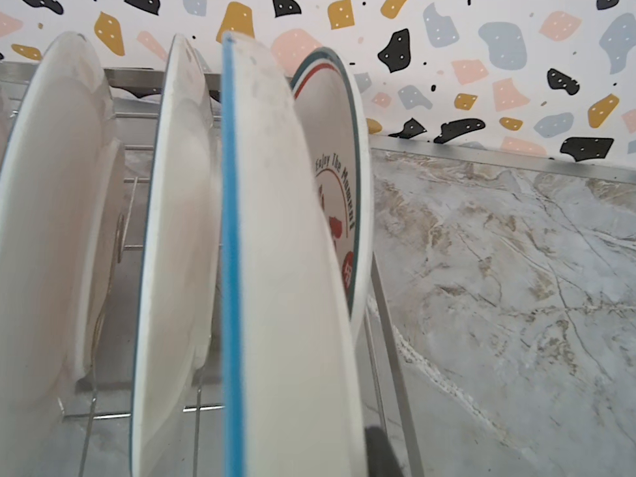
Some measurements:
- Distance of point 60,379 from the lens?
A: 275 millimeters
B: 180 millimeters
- B: 180 millimeters
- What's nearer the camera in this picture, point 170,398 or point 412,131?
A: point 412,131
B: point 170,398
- B: point 170,398
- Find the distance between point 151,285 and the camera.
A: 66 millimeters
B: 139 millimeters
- B: 139 millimeters
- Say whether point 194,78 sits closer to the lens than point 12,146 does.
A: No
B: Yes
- A: No
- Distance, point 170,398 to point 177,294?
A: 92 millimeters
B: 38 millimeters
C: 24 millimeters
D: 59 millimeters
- B: 38 millimeters
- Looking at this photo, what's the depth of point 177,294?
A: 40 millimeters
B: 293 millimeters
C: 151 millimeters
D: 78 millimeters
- C: 151 millimeters
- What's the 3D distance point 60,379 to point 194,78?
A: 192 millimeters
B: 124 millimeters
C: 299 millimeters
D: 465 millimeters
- B: 124 millimeters
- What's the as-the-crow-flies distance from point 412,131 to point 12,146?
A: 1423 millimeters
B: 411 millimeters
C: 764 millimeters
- B: 411 millimeters
